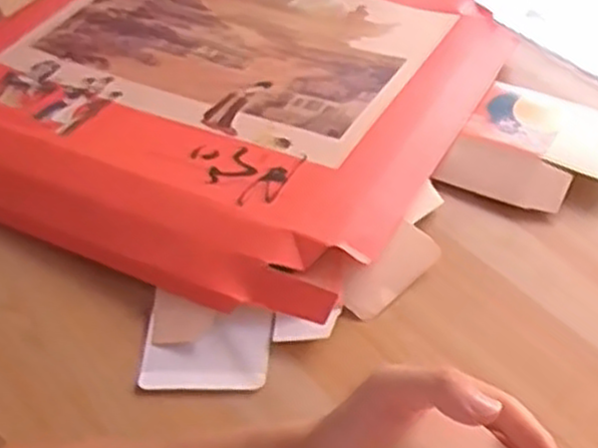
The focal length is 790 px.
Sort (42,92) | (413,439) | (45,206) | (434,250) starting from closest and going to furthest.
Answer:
(413,439), (434,250), (45,206), (42,92)

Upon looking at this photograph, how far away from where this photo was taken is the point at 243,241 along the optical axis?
566mm

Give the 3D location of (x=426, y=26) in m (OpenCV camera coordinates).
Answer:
(0.122, -0.188, 0.756)

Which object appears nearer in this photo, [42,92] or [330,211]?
[330,211]

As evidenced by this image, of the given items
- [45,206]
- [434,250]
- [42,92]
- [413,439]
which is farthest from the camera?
[42,92]

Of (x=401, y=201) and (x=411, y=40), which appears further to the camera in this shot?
(x=411, y=40)

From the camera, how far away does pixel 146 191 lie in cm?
61.1

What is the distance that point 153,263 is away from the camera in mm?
598

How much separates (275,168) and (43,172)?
0.604 ft

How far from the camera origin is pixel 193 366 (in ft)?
1.781

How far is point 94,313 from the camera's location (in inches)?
23.10

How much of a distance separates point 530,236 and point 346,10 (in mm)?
320

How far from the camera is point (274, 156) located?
2.090ft

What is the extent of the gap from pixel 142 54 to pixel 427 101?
26.9 centimetres

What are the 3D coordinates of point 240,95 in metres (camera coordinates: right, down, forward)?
(-0.050, -0.111, 0.699)

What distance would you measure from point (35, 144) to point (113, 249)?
0.122 m

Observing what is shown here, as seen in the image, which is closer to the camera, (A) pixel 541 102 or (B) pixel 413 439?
(B) pixel 413 439

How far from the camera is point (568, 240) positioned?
0.591 metres

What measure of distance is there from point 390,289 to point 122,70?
0.339 m

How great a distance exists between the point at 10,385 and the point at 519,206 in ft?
1.281

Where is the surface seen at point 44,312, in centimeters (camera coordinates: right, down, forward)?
(-18.5, 6.5, 59.4)

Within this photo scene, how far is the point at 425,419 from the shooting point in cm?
40.1

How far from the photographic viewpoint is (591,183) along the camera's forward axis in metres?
0.620
